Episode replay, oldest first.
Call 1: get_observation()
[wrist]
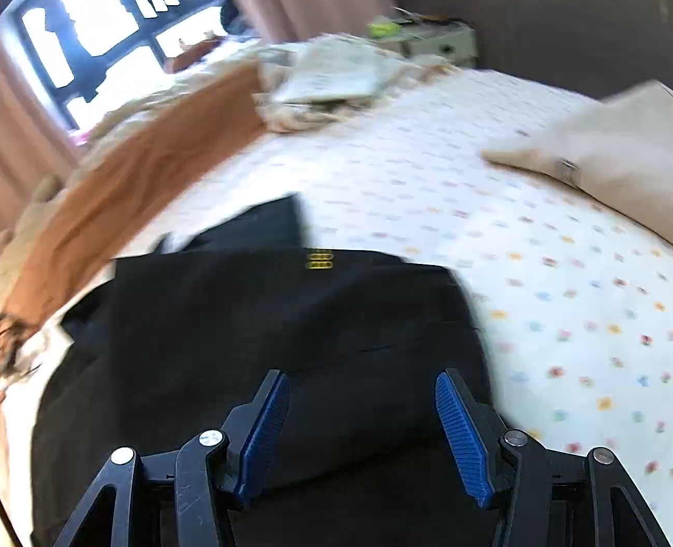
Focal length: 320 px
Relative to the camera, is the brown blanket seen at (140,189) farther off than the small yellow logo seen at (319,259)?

Yep

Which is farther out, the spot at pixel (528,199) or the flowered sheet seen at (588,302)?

The spot at pixel (528,199)

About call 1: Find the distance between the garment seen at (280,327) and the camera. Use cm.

19cm

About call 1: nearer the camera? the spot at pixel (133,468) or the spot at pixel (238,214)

The spot at pixel (133,468)

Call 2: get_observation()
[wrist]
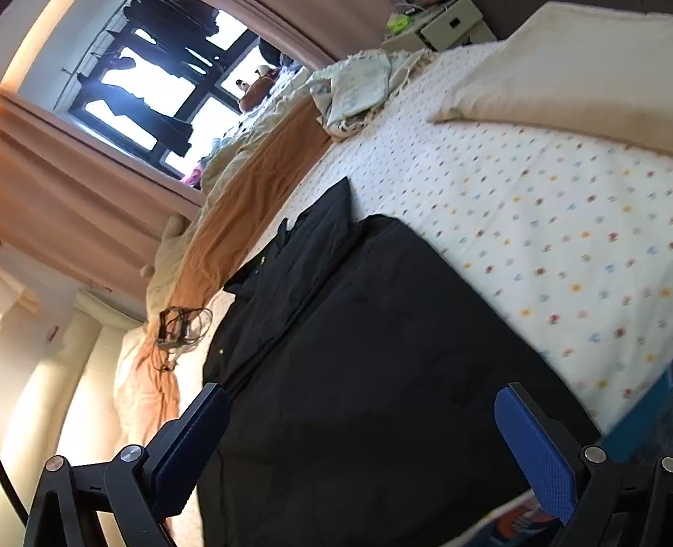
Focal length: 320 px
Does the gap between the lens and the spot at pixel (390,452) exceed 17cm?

Yep

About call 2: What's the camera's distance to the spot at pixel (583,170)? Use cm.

22cm

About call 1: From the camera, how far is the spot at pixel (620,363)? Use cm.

13cm

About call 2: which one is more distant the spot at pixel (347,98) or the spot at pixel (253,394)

The spot at pixel (347,98)

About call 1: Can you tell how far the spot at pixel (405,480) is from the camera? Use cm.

13cm

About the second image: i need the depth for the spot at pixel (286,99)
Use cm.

102cm

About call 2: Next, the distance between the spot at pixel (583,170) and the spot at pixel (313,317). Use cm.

38cm

